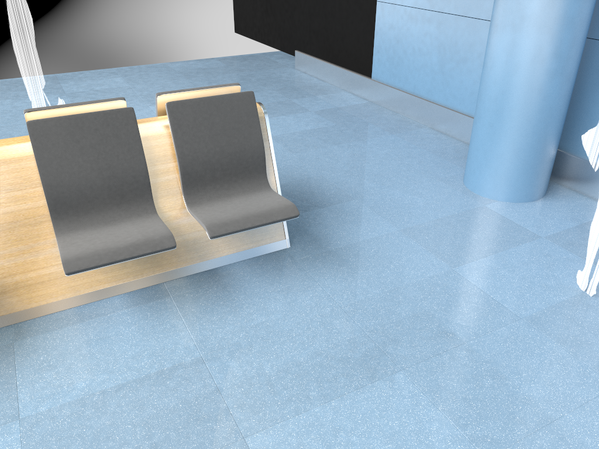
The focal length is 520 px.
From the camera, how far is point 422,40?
4915 mm

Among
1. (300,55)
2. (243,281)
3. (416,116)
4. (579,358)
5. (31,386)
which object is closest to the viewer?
(31,386)

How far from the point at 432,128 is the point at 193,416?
12.5 ft

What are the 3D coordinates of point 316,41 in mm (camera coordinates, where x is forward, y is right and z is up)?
(7278, 234, 2573)

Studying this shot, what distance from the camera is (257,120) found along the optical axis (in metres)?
2.87

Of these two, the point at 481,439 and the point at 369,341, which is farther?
the point at 369,341

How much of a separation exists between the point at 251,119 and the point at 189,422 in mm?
1604

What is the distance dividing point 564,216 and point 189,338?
2.58 metres

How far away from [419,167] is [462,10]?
1.43 meters

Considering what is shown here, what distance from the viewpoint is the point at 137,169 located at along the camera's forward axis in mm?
2617

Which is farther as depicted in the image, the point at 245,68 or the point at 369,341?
the point at 245,68

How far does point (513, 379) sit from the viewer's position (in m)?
2.20

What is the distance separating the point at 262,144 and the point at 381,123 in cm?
253

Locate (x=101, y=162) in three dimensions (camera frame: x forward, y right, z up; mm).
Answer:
(2538, -969, 305)

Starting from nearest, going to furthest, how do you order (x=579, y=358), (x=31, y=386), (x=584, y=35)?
(x=31, y=386) → (x=579, y=358) → (x=584, y=35)

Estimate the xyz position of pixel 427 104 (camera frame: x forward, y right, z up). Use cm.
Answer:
(501, 124, 116)

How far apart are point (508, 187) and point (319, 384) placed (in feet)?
7.16

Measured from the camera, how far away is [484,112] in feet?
11.6

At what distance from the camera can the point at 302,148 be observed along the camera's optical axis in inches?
180

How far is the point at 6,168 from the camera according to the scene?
243 centimetres

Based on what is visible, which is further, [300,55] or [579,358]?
[300,55]

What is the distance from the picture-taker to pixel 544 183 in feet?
12.0

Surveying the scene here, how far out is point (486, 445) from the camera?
1918 millimetres
